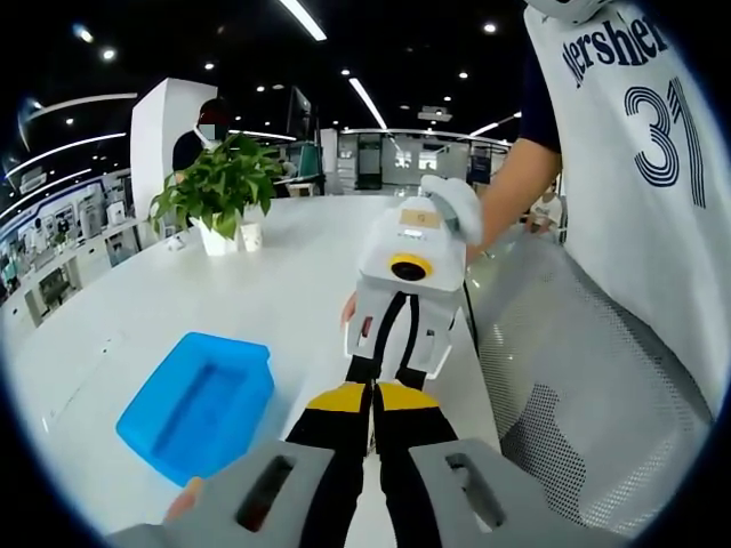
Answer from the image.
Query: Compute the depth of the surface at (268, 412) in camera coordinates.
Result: Its depth is about 20.6 cm.
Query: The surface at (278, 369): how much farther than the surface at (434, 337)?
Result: by 8.1 cm
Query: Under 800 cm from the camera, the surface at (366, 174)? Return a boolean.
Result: True
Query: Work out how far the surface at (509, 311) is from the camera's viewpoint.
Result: Its depth is about 28.7 cm.
